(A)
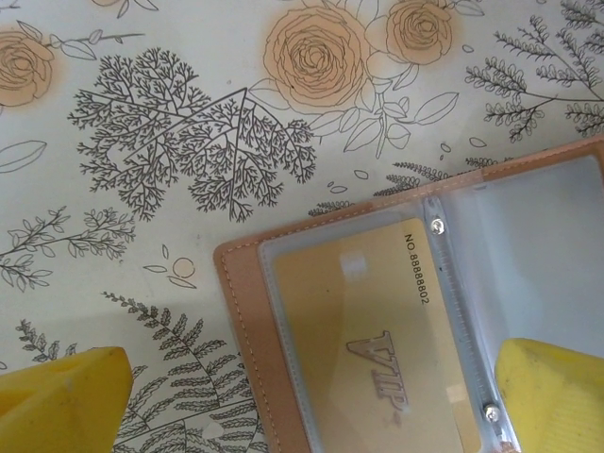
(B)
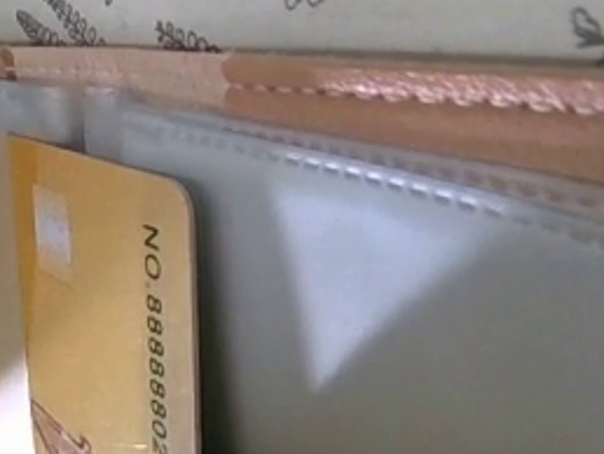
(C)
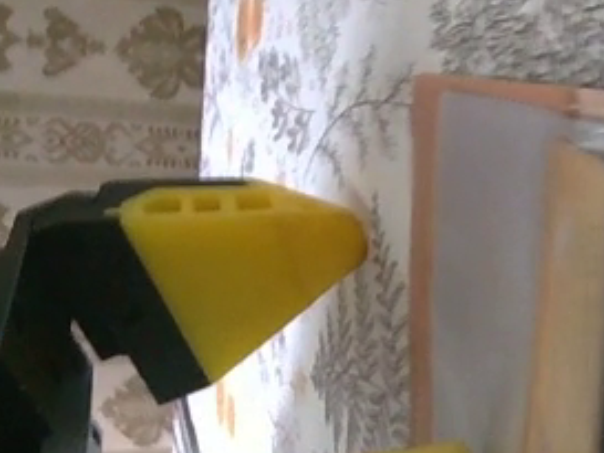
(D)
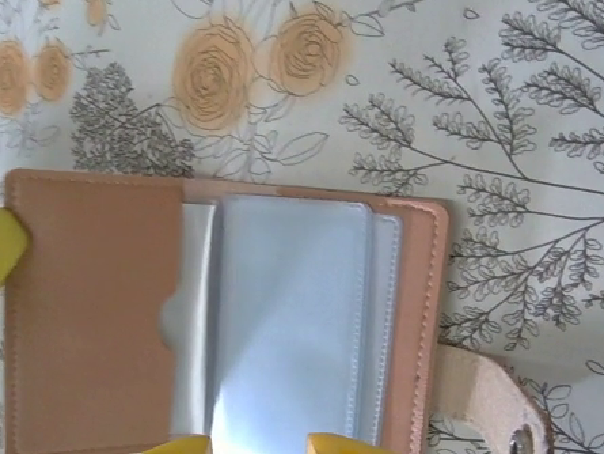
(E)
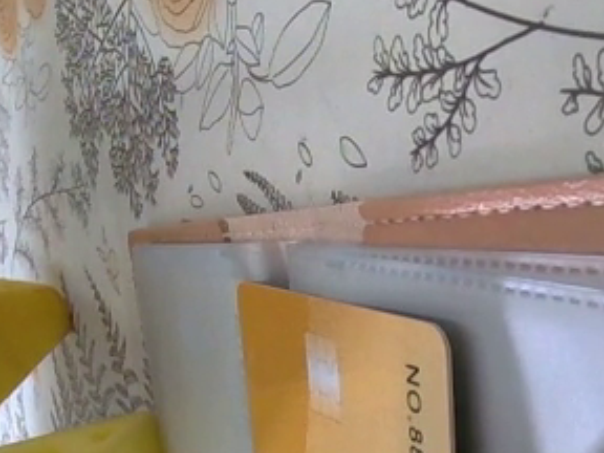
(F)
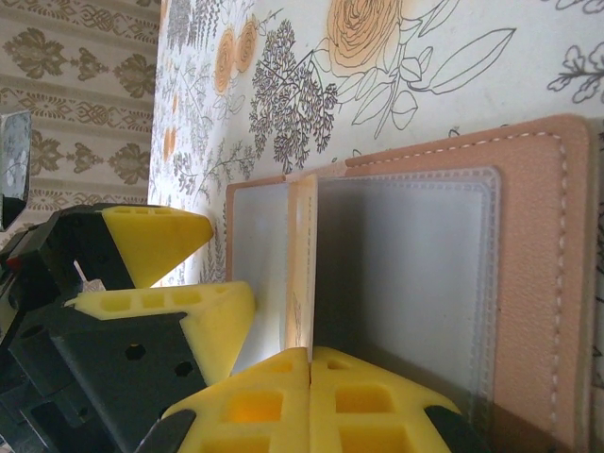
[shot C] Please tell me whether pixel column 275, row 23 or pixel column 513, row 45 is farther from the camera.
pixel column 275, row 23
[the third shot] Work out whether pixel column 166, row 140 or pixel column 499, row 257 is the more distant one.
pixel column 166, row 140
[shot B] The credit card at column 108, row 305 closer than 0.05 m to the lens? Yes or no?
no
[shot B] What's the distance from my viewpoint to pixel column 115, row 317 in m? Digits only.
0.105
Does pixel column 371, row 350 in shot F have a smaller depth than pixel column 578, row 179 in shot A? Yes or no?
yes
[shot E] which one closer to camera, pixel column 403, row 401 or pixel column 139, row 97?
pixel column 403, row 401
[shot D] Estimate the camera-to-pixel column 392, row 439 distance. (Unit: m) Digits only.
0.163
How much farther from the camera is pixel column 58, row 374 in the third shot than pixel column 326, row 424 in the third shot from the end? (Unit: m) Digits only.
0.043
